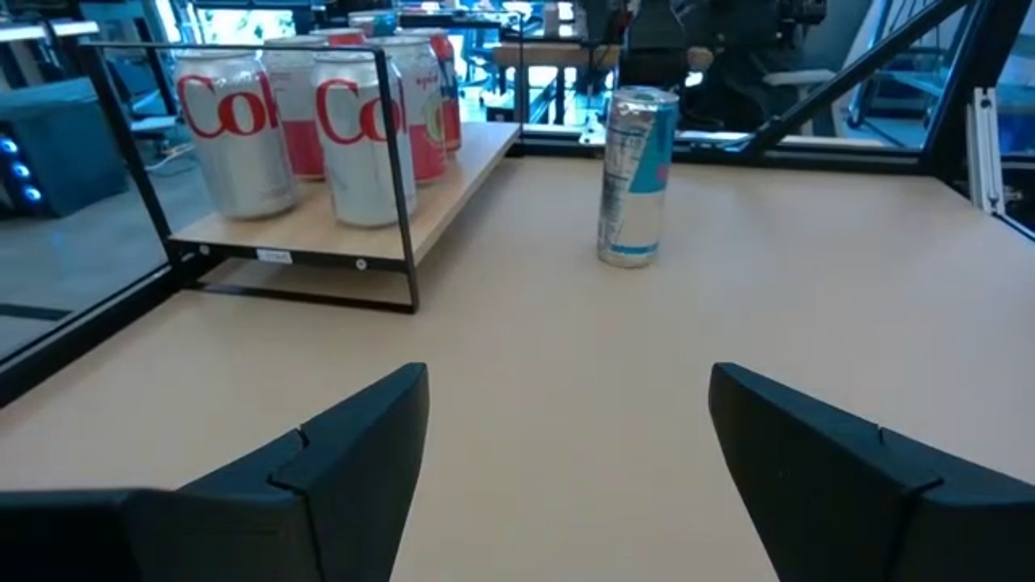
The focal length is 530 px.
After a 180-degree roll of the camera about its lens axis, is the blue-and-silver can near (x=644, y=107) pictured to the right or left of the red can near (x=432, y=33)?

left

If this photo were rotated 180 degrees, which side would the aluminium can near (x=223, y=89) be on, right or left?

right

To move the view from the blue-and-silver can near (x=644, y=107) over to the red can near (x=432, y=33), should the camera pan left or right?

left

